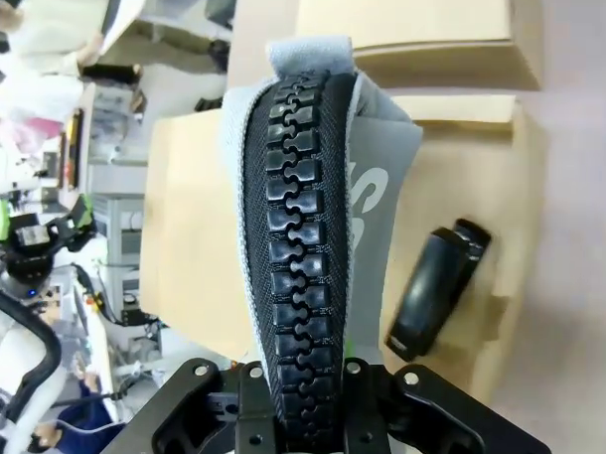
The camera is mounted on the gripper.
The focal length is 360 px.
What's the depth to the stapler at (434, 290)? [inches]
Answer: Maybe 9.5 inches.
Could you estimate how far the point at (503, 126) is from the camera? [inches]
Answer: About 6.9 inches from the camera.
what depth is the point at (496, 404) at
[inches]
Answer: Roughly 9.5 inches from the viewpoint.
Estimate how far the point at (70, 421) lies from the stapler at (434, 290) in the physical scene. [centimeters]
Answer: Approximately 216.3 centimeters.
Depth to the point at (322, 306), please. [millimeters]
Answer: Maybe 82 millimeters.
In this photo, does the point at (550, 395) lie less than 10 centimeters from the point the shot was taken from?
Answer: No
